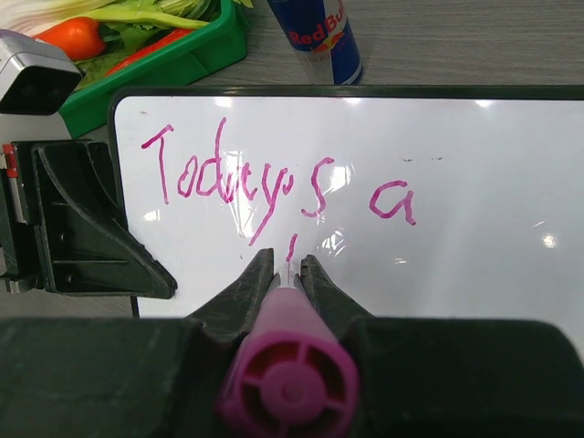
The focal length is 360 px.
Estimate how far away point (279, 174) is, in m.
0.189
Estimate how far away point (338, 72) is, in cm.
31.6
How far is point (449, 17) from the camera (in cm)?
32.8
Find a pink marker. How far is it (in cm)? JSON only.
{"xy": [290, 385], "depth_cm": 5.0}
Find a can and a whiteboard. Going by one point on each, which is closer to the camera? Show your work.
Can: pixel (315, 26), depth ~ 26.9 cm
Whiteboard: pixel (439, 207), depth ~ 16.4 cm
Comparison: 16.4 < 26.9
Closer: whiteboard
